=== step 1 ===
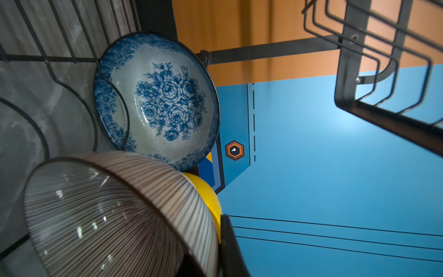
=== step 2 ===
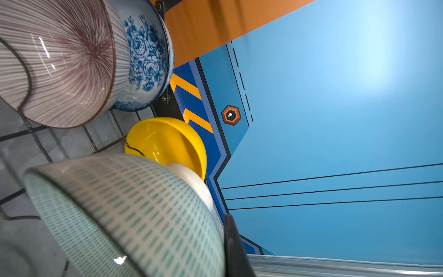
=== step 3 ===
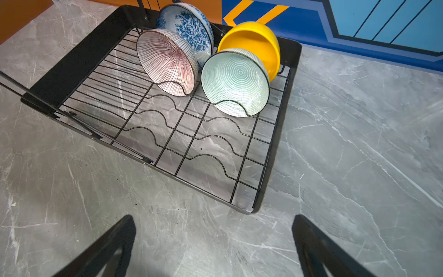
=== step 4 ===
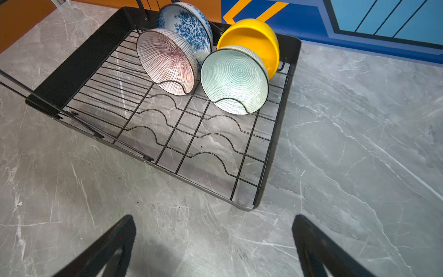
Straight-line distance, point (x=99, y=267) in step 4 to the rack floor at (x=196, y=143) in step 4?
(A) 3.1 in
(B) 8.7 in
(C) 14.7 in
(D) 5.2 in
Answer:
(B)
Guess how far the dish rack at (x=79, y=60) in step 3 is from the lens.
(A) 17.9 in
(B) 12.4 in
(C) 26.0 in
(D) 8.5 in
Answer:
(B)
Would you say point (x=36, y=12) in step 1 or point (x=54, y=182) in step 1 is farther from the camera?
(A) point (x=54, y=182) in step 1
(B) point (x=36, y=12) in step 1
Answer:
(B)
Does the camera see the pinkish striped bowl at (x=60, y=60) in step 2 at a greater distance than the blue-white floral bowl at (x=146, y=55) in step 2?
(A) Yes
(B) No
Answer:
(B)
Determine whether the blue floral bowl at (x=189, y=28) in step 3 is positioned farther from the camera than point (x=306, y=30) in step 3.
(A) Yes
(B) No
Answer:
(B)
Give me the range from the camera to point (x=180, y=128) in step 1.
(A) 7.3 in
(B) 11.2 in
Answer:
(A)
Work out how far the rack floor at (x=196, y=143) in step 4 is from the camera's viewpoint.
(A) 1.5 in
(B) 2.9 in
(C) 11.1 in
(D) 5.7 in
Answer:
(C)
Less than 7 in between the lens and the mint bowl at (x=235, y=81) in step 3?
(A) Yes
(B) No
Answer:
(B)
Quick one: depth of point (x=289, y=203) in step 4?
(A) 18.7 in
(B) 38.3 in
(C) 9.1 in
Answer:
(C)
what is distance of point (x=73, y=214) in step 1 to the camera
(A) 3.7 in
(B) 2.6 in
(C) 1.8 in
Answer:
(A)
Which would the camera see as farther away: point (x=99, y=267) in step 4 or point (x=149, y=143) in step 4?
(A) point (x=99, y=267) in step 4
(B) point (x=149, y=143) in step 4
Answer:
(B)
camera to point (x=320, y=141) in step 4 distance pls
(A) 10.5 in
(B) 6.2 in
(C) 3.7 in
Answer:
(A)
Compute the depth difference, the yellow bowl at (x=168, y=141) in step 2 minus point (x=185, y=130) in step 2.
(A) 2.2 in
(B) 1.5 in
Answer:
(B)
